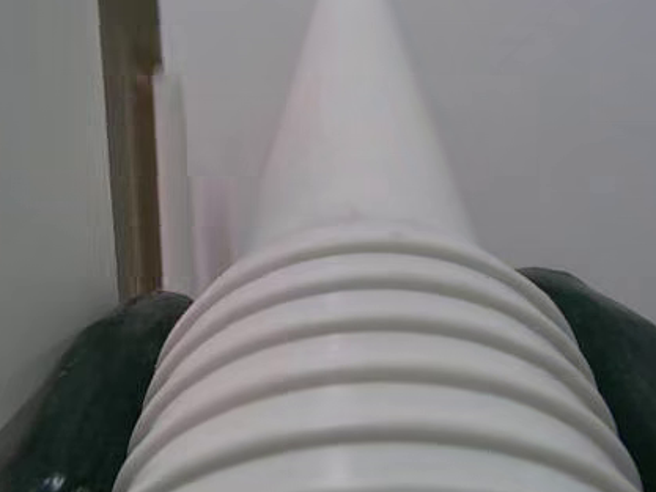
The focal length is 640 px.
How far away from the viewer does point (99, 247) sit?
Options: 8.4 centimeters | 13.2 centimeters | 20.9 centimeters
8.4 centimeters
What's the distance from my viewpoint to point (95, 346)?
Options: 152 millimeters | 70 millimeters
70 millimeters
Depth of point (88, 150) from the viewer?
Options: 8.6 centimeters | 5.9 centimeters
8.6 centimeters
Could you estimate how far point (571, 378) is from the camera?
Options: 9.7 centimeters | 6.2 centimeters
6.2 centimeters
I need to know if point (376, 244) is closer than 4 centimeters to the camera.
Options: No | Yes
No
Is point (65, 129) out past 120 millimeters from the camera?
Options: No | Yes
No
